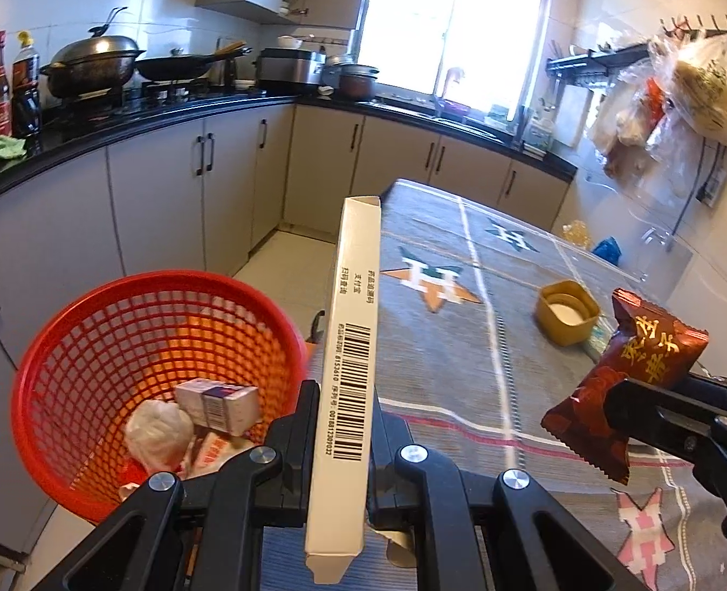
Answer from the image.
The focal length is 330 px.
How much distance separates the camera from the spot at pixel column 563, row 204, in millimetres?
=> 1414 millimetres
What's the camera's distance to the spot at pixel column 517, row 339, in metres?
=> 0.289 metres
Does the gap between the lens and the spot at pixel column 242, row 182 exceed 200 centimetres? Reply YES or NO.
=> NO
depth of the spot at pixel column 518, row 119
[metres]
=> 1.679 metres
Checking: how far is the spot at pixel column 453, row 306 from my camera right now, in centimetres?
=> 30.6 centimetres
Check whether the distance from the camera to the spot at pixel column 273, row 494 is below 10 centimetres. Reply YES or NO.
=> YES
